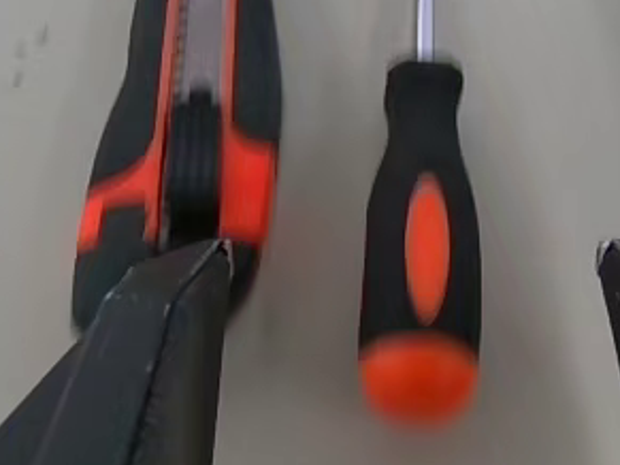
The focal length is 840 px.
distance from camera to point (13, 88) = 19.7 centimetres
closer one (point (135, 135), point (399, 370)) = point (399, 370)
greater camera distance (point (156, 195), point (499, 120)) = point (499, 120)
